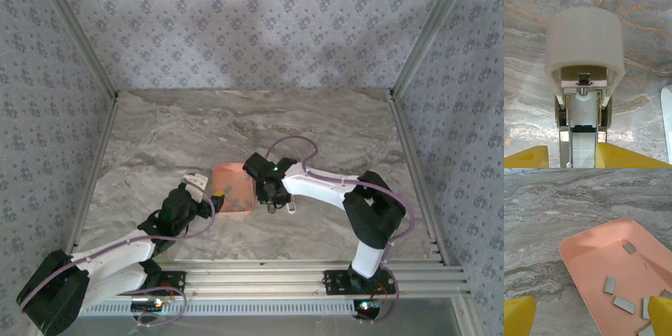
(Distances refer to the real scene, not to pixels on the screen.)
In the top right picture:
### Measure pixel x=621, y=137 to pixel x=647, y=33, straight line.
6.3 centimetres.

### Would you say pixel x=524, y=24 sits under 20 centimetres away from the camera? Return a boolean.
True

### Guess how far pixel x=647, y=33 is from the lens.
12.0 centimetres.

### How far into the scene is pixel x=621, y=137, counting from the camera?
13.5 centimetres.

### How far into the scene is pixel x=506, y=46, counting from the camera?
11.9 centimetres.

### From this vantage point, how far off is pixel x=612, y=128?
13.3 centimetres.

